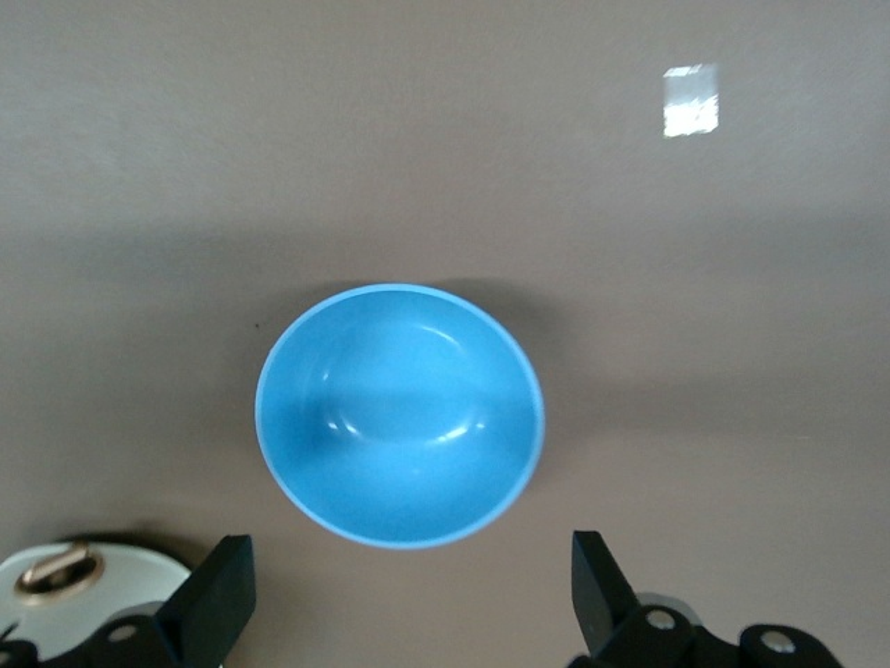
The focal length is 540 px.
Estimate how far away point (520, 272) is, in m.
0.290
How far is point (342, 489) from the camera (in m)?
0.281
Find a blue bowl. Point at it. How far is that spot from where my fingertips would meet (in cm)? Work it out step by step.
Where the fingertips would meet: at (415, 544), depth ≈ 16.4 cm
Blue bowl: at (399, 404), depth ≈ 30.1 cm
Ahead = object depth - fingertip depth = 30.1 - 16.4 = 13.7 cm
Right of the fingertips ≈ -1.7 cm
Down from the fingertips ≈ -2.6 cm
Straight-line distance = sqrt(ahead^2 + right^2 + down^2) = sqrt(13.7^2 + (-1.7)^2 + (-2.6)^2) = 14.0 cm
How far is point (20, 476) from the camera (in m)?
0.327
